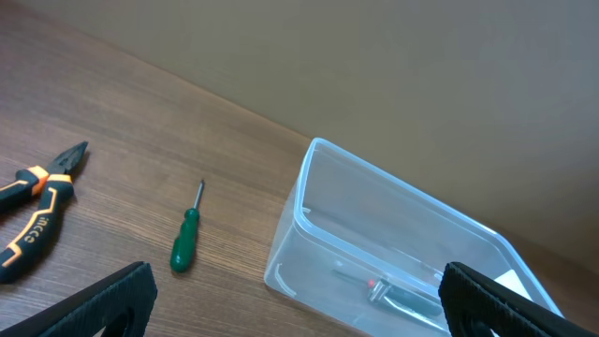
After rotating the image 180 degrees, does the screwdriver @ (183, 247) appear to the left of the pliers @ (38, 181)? yes
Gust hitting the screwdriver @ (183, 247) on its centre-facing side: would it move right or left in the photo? left
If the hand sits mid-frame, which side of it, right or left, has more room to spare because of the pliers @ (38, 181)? right
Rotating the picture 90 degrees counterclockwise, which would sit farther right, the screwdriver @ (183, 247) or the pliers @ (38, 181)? the screwdriver
